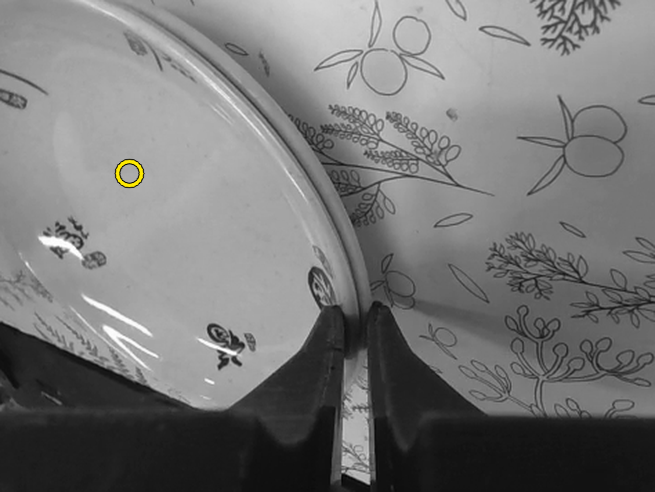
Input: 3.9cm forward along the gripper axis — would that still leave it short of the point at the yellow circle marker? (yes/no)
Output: yes
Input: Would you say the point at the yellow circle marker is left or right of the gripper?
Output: left
